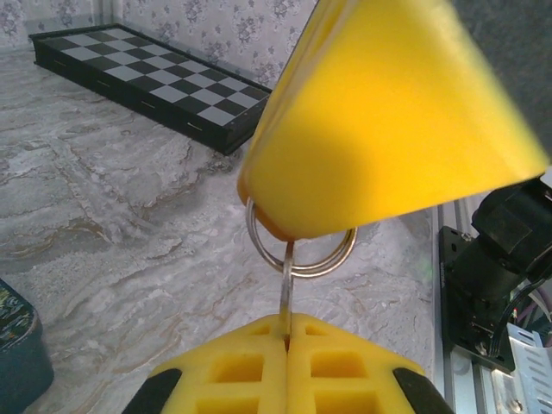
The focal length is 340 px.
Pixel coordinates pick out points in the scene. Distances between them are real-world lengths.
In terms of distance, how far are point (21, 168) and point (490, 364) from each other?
512 millimetres

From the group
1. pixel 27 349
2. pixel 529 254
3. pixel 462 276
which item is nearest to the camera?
pixel 27 349

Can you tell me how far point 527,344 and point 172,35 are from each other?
73.2 centimetres

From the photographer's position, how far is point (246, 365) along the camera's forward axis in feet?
0.235

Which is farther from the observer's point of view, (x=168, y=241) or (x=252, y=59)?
(x=252, y=59)

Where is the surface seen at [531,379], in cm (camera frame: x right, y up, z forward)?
(25.7, -17.2, 33.5)

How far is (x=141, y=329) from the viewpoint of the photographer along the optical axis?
0.267 metres

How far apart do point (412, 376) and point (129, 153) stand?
0.424 meters

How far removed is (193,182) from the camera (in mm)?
412

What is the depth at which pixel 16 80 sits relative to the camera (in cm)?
46.8

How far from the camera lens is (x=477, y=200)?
0.572 metres

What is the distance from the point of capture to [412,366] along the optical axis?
0.207ft

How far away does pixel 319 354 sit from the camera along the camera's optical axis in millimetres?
70

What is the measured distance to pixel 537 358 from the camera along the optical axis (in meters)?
0.357

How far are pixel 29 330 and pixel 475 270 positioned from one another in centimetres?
38.4

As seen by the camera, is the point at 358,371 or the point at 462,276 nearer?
the point at 358,371

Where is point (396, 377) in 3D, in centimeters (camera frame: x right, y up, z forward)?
(2.2, -3.0, 6.0)

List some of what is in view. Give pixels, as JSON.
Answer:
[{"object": "key", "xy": [287, 286]}]
